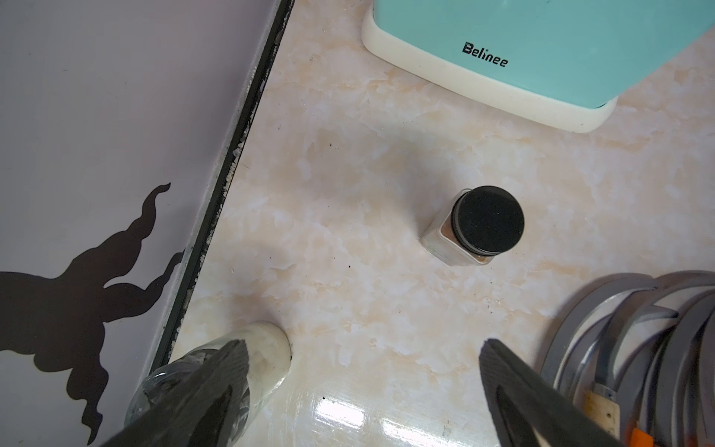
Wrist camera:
<question>what depth is the spot at (502,162) at
Give it in cm.</question>
<answer>Roughly 27.3 cm.</answer>
<question>what depth is the spot at (607,98) at
Give it in cm.</question>
<answer>Roughly 22.8 cm.</answer>
<question>what depth is the spot at (249,62) at
Give it in cm.</question>
<answer>Roughly 34.2 cm.</answer>
<question>what depth is the spot at (355,295) at
Give it in cm.</question>
<answer>Roughly 25.2 cm.</answer>
<question>what depth is the spot at (399,105) at
Give it in cm.</question>
<answer>Roughly 29.0 cm.</answer>
<question>what depth is the spot at (168,173) at
Give it in cm.</question>
<answer>Roughly 26.6 cm.</answer>
<question>What depth would a depth sensor at the camera report for the spot at (648,304) in cm?</question>
<answer>Roughly 23.6 cm.</answer>
